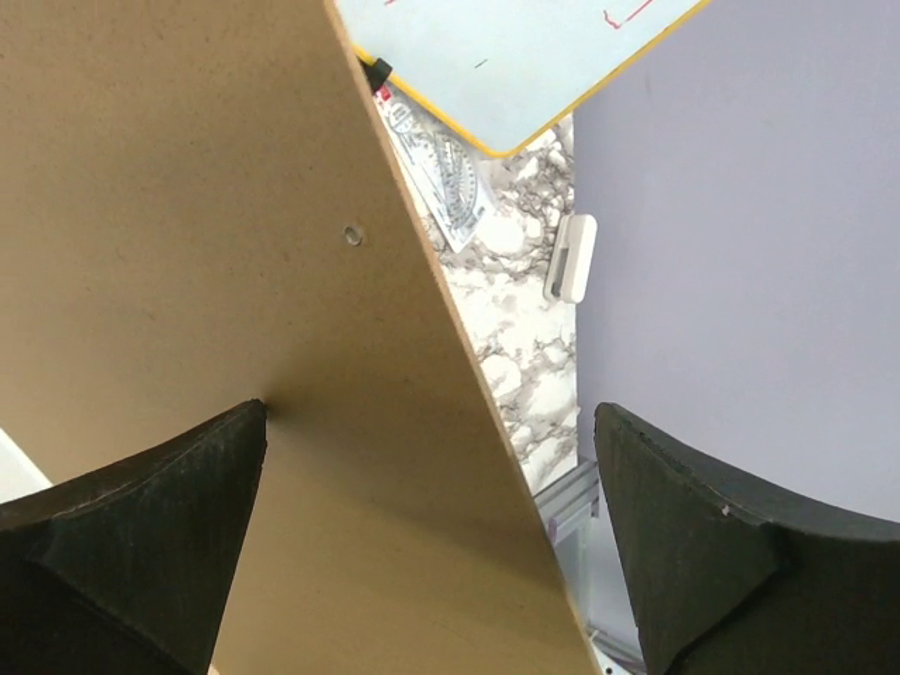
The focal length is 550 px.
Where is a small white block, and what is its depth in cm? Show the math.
Position in the image: (570, 256)
Edges: (562, 301), (579, 214)
Size in the image = sqrt((579 - 562)**2 + (301 - 214)**2) = 89 px
True size ~ 10.3 cm
Distance = focal length * true size / size in the image = 550 * 10.3 / 89 = 63.7 cm
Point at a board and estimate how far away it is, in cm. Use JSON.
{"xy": [213, 211], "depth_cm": 12.4}
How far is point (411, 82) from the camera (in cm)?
43.0
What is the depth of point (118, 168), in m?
0.131
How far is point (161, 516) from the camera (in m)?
0.095
